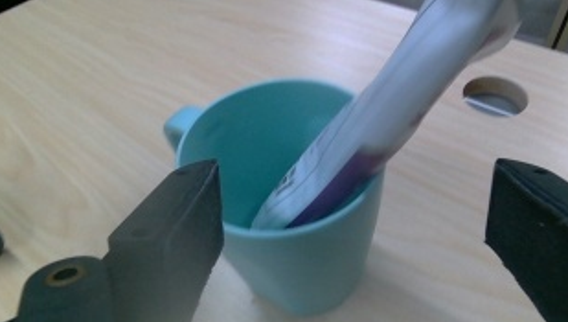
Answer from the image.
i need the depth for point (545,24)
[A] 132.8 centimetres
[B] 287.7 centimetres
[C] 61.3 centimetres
[A] 132.8 centimetres
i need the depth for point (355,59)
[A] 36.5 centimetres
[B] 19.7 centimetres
[A] 36.5 centimetres
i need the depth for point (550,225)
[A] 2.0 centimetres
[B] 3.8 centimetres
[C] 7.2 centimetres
[C] 7.2 centimetres
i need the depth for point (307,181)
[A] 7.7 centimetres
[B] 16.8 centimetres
[B] 16.8 centimetres
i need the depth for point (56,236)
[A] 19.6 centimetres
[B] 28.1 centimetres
[B] 28.1 centimetres
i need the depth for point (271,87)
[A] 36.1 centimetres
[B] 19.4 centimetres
[B] 19.4 centimetres
